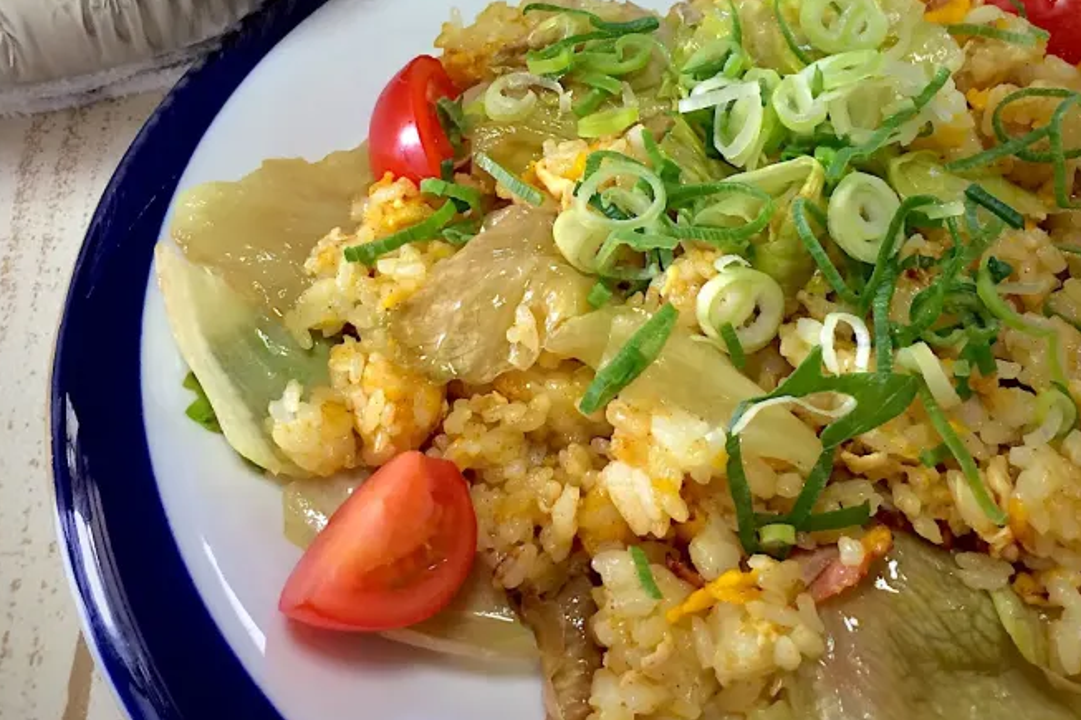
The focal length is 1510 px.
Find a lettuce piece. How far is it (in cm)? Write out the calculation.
Pixel: (687, 383)
Opposite edges: (568, 323), (816, 449)
Size in pixels = sqrt((816 - 568)^2 + (449 - 323)^2) = 278 px
Real size: about 4.5 cm
Depth = focal length * real size / size in pixels = 1510 * 4.5 / 278 = 24.4 cm
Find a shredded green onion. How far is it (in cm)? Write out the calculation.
Pixel: (835, 434)
Opposite edges: (737, 535), (888, 371)
Size in pixels = sqrt((888 - 737)^2 + (535 - 371)^2) = 223 px
Real size: about 3.5 cm
Depth = focal length * real size / size in pixels = 1510 * 3.5 / 223 = 23.7 cm
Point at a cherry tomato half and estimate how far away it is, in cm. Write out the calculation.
Pixel: (388, 550)
Opposite edges: (305, 623), (466, 482)
Size in pixels = sqrt((466 - 305)^2 + (623 - 482)^2) = 214 px
Real size: about 3.3 cm
Depth = focal length * real size / size in pixels = 1510 * 3.3 / 214 = 23.3 cm
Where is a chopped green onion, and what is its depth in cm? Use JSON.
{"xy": [1053, 139], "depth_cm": 27.3}
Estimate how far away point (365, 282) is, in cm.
26.7
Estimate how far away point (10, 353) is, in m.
0.306
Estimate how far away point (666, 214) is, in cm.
26.4
